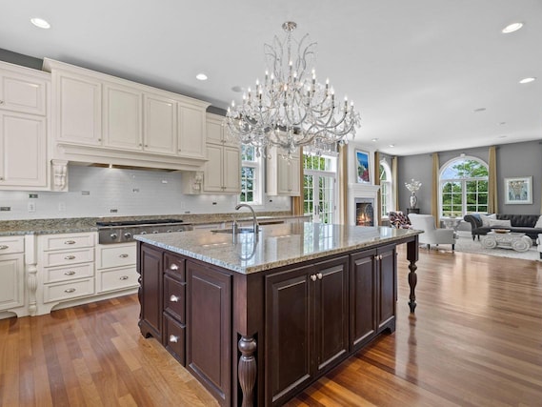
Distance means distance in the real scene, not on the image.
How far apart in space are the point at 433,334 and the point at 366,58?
3.07 m

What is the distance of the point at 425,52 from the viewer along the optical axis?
345cm

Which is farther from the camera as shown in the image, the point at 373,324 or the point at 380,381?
the point at 373,324

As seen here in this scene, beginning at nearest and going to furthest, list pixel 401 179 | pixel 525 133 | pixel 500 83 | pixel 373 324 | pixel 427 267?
pixel 373 324 → pixel 500 83 → pixel 427 267 → pixel 525 133 → pixel 401 179

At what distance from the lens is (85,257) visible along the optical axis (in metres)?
3.30

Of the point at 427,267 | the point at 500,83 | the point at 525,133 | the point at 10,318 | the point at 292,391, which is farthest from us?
the point at 525,133

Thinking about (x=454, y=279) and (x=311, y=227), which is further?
(x=454, y=279)

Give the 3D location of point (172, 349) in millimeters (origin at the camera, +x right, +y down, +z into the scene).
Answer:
(-723, 1069, 2094)

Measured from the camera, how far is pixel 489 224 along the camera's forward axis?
840 centimetres

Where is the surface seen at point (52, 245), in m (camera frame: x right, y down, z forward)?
(-2.41, 0.46, 3.09)

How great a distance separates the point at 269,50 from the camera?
328 centimetres

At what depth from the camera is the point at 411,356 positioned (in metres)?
2.32

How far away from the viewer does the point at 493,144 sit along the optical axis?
30.9ft

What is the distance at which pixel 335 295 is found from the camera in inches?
79.8

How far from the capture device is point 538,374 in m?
2.11

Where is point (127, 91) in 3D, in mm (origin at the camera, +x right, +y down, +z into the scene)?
(-1865, -1441, 3660)

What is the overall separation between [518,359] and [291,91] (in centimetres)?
282

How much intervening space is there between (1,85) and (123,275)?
8.03ft

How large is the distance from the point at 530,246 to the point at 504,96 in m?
3.79

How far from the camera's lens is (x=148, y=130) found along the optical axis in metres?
3.84

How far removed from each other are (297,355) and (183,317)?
80 centimetres

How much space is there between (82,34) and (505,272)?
6803mm
